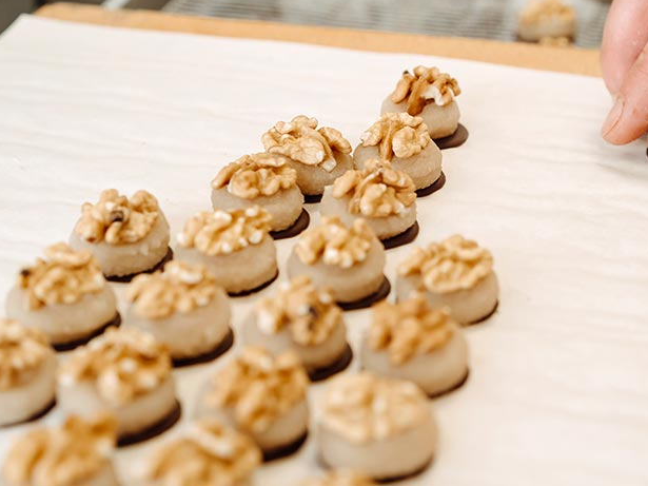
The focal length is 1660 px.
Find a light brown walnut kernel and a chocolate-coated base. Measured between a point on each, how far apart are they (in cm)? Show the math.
Light brown walnut kernel: pixel (205, 458), depth ≈ 46.1 cm
Chocolate-coated base: pixel (3, 425), depth ≈ 49.8 cm
Gap across the image ≈ 6.7 cm
Depth gap = 49.8 − 46.1 = 3.7 cm
Total distance = √(gap across the image² + depth gap²) = √(6.7² + 3.7²) = 7.7 cm
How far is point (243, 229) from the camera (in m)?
0.560
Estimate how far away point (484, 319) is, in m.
0.551
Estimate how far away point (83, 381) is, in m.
0.487
